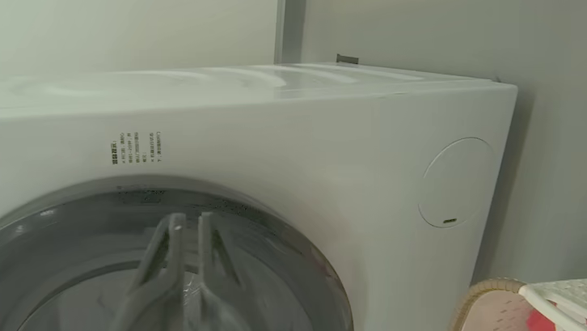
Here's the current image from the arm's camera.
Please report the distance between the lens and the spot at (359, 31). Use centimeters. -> About 88.2 centimeters.
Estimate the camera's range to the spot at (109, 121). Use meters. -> About 0.354 meters.
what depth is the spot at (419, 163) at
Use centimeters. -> About 49.5 centimeters.
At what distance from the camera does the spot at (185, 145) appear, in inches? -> About 15.2 inches.
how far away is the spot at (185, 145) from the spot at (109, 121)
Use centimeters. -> About 7.5 centimeters.
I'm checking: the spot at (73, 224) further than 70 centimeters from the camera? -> No.
